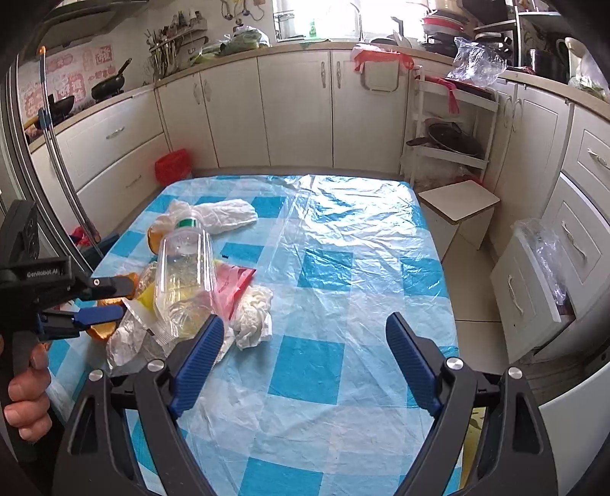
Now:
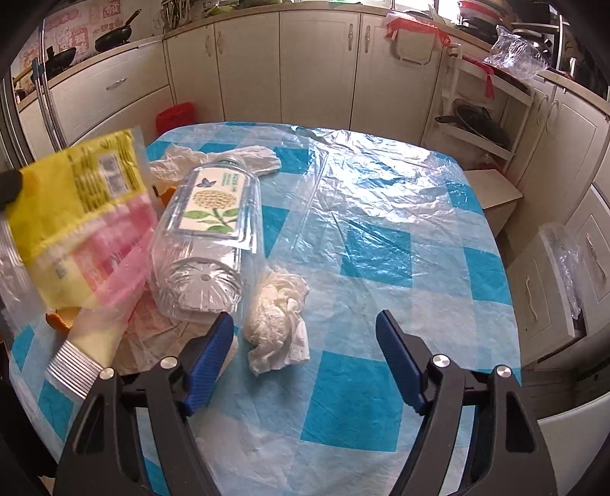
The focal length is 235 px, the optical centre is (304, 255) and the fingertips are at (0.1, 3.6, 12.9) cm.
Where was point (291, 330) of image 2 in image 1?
[261, 319]
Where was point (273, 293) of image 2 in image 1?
[250, 299]
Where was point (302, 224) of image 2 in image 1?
[272, 255]
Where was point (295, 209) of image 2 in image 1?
[268, 245]
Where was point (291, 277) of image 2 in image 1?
[261, 288]
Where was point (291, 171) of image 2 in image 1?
[266, 216]
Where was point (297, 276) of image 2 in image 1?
[265, 287]
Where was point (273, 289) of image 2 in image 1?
[249, 296]
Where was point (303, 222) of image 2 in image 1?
[273, 253]
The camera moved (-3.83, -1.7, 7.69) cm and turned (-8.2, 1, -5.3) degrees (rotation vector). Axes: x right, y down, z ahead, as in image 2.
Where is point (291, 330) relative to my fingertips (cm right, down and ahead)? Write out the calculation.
Same point in image 1: (261, 319)
Lens distortion: small
Corrected for the turn = (261, 319) rotated by (8.2, -1, 5.3) degrees = (254, 280)
Shift in y = 280 - 330 = -50 px
Pixels from centre = 280 - 255 = 25 px
Depth = (focal length · move down - pixels from centre · move ahead) / shift = (235 · (-1.7) - 25 · 7.69) / (-50) = (-399.5 - 192.25) / (-50) = -591.75 / (-50) = 11.8 cm
Right of the camera = (x - centre x) · depth / focal length = (291 - 304) · 11.8 / 235 = -0.7 cm
Down from the camera = (y - centre y) · depth / focal length = (330 - 255) · 11.8 / 235 = 3.8 cm
Offset = (right, down, depth) - fingertips = (-0.7, 3.8, 11.8) - (0.1, 3.6, 12.9) = (-0.8, 0.2, -1.1) cm
Would the fingertips close on that exact spot? yes
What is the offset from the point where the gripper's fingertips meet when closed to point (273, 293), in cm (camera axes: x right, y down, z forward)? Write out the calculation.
Same point in image 1: (250, 299)
Lens distortion: small
Corrected for the turn = (250, 299) rotated by (8.2, -1, 5.3) degrees = (244, 260)
Shift in y = 260 - 293 = -33 px
Pixels from centre = 260 - 255 = 5 px
Depth = (focal length · move down - pixels from centre · move ahead) / shift = (235 · (-1.7) - 5 · 7.69) / (-33) = (-399.5 - 38.45) / (-33) = -437.95 / (-33) = 13.3 cm
Right of the camera = (x - centre x) · depth / focal length = (273 - 304) · 13.3 / 235 = -1.8 cm
Down from the camera = (y - centre y) · depth / focal length = (293 - 255) · 13.3 / 235 = 2.2 cm
Offset = (right, down, depth) - fingertips = (-1.8, 2.2, 13.3) - (0.1, 3.6, 12.9) = (-1.9, -1.4, 0.4) cm
Would the fingertips close on that exact spot? maybe
